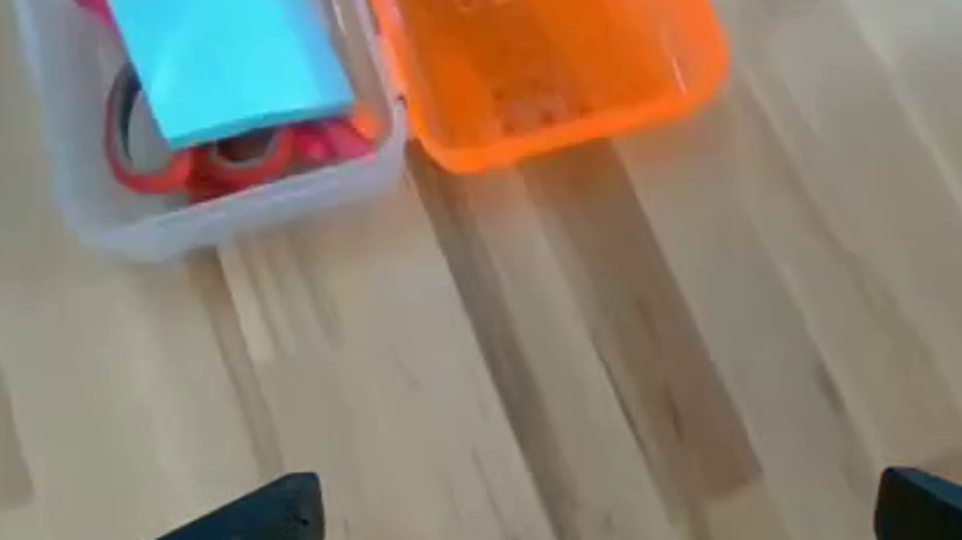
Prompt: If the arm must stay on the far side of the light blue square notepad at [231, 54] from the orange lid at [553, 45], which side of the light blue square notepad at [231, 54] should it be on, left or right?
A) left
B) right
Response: A

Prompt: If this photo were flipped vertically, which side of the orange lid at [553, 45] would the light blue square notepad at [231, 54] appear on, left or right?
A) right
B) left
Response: B

